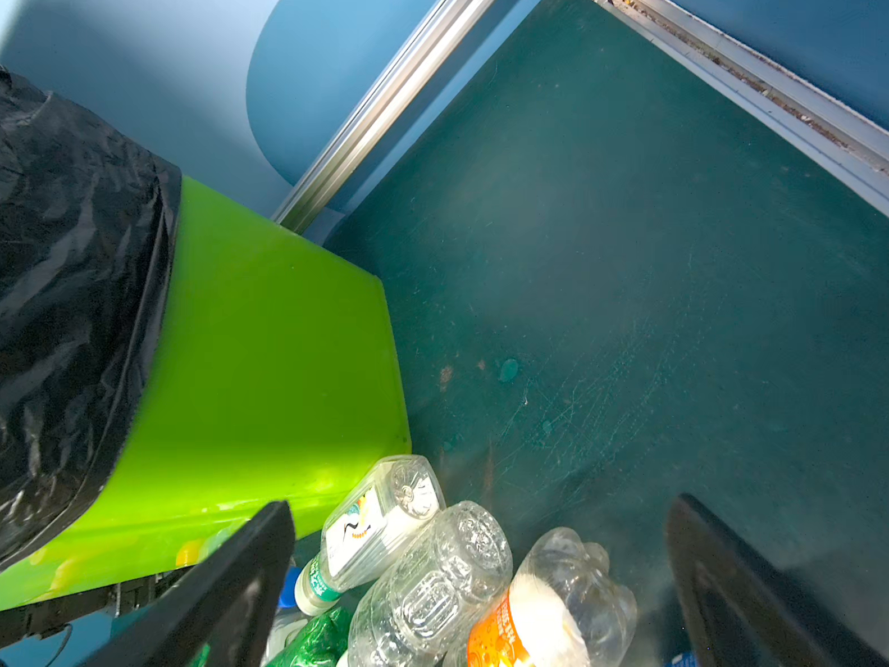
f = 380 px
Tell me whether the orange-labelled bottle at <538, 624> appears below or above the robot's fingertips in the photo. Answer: Below
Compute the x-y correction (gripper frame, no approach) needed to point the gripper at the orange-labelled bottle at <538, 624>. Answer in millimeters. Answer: 40 millimeters to the right and 140 millimeters down
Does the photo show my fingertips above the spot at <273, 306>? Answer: No
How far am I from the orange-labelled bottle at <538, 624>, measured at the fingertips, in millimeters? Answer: Approx. 152 millimeters
